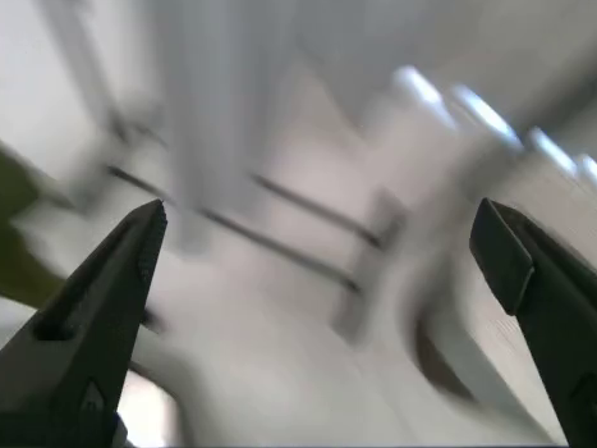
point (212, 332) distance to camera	96.9 cm
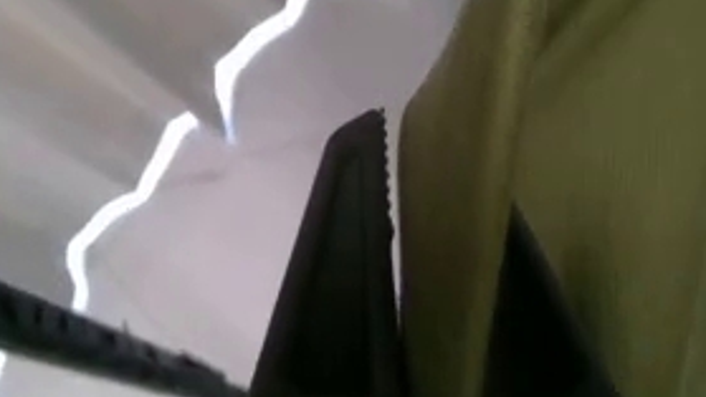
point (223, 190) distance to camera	141.9 cm
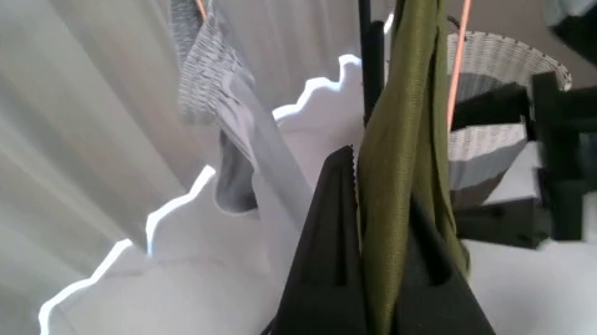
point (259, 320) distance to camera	120.8 cm
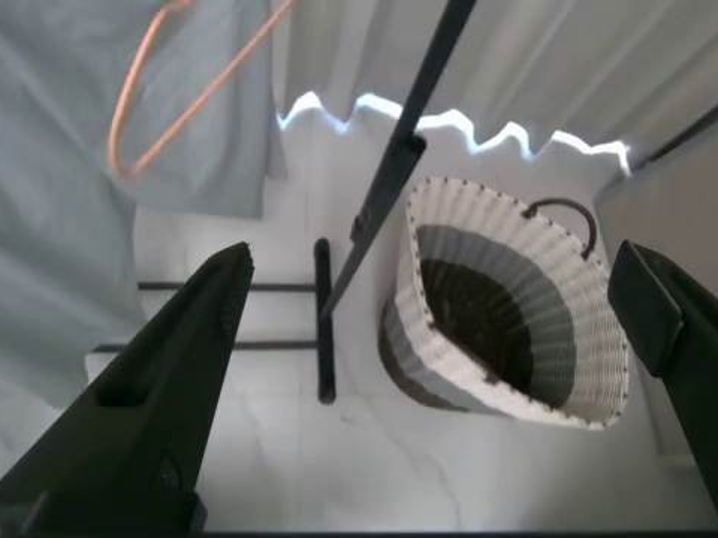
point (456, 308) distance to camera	125.5 cm
